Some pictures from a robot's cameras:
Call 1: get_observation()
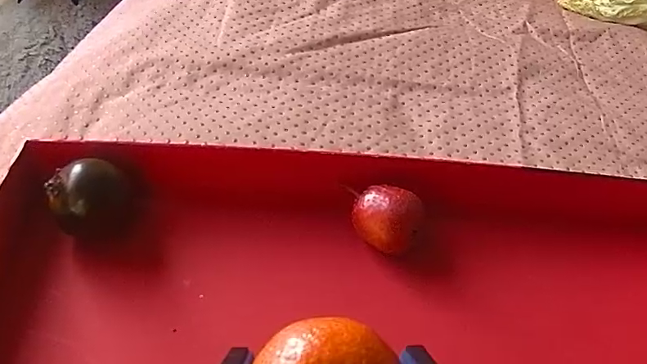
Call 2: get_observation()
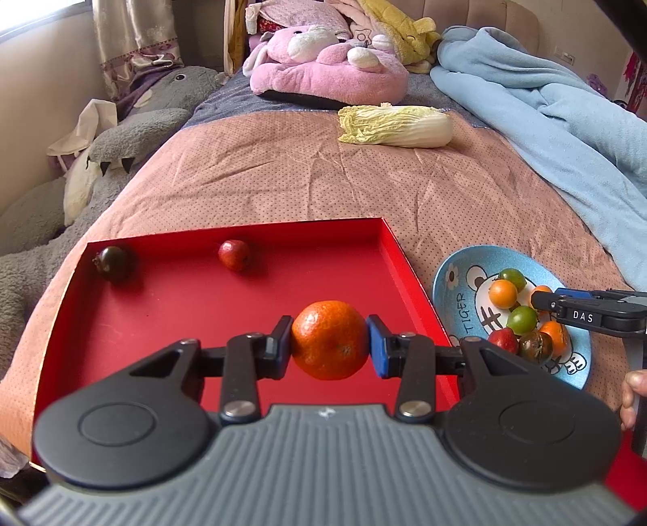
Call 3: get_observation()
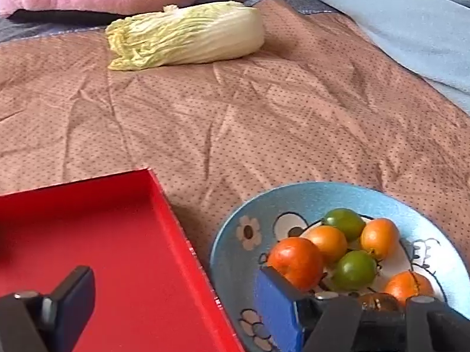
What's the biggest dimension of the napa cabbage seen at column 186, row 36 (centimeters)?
20.9 cm
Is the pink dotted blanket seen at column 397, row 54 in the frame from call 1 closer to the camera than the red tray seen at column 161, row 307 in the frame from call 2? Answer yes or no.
No
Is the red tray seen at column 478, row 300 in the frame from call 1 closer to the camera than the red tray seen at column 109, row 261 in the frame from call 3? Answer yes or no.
Yes
